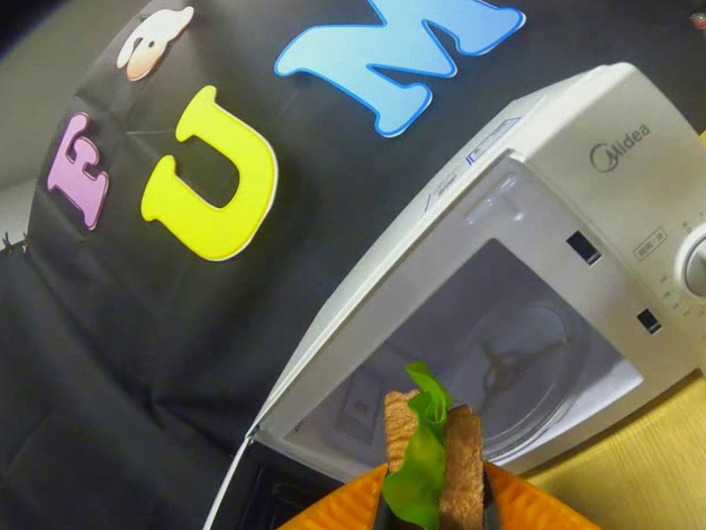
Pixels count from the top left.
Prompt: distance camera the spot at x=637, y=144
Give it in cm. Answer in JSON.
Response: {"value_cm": 11.3}

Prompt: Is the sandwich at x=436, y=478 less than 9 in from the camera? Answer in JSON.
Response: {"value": true}

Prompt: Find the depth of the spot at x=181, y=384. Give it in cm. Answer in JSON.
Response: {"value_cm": 80.0}

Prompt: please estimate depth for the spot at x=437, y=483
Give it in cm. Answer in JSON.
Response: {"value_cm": 9.9}

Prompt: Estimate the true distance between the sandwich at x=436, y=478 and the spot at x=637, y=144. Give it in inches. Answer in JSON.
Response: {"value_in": 6.9}

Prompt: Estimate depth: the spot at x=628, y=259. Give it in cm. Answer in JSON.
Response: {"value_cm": 14.0}

